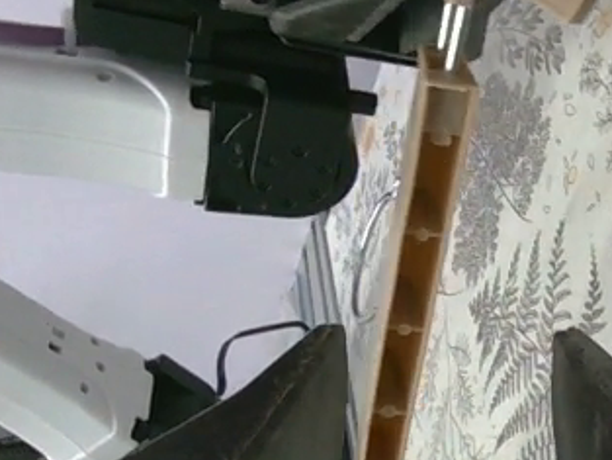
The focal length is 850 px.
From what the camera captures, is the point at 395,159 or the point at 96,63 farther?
the point at 395,159

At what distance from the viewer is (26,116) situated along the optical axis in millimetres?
365

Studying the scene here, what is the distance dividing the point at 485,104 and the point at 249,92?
0.486ft

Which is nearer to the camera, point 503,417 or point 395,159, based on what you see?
point 503,417

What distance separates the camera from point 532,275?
354 mm

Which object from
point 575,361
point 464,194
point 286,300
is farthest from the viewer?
point 286,300

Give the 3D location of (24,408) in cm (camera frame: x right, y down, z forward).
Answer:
(-14.4, 9.3, 47.2)

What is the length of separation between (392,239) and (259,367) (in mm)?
673

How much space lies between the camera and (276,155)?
0.371 m

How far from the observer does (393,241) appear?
0.679 ft

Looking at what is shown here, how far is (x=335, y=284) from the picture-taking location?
68.8cm

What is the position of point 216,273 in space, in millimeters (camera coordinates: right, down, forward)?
(-82, 41, 835)

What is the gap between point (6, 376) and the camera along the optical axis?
0.461 meters

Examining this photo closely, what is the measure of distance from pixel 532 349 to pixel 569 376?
23.3 centimetres

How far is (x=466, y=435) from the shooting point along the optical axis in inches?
15.14

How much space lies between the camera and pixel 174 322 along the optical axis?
0.858m

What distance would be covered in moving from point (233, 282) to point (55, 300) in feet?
0.532

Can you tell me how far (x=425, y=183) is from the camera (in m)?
0.194

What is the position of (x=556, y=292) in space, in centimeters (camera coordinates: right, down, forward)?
(10.1, 2.5, 33.0)

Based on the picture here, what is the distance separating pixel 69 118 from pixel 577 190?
208 millimetres

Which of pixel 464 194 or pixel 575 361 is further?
pixel 464 194

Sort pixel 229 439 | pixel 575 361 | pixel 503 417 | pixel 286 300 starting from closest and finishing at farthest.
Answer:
pixel 229 439 < pixel 575 361 < pixel 503 417 < pixel 286 300

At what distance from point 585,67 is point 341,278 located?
1.168 feet
